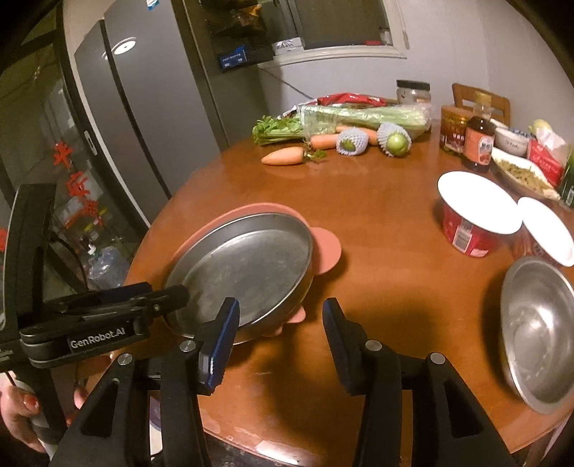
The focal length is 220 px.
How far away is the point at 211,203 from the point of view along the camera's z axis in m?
0.36

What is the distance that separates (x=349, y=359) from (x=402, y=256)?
166mm

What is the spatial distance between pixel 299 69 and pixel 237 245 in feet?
4.47

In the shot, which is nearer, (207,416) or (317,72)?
(207,416)

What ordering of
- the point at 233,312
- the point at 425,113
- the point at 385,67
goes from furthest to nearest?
the point at 385,67
the point at 425,113
the point at 233,312

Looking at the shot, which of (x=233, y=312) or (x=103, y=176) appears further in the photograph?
(x=103, y=176)

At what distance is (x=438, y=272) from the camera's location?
17.6 cm

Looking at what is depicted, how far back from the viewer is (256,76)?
107.9cm

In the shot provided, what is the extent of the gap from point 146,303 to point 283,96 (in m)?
1.47

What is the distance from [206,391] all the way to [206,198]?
0.36 m

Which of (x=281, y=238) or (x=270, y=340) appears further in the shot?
(x=281, y=238)

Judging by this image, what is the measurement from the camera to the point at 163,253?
288mm

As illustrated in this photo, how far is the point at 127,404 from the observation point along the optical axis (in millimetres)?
42

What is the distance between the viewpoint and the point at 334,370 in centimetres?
14.3

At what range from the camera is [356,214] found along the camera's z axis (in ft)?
0.86

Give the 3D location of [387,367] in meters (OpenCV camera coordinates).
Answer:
(0.035, 0.041, 0.060)

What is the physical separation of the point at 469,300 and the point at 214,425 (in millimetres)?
243

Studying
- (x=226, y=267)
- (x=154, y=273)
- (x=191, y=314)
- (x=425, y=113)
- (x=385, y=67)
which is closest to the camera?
(x=191, y=314)

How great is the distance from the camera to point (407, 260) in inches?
7.71

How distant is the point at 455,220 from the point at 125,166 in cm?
159.4

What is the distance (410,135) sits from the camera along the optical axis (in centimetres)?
37.0

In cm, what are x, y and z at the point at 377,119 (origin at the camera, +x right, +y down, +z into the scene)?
(18.7, -24.9, 35.9)

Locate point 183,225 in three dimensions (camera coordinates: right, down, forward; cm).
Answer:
(-15.8, -3.2, 32.8)
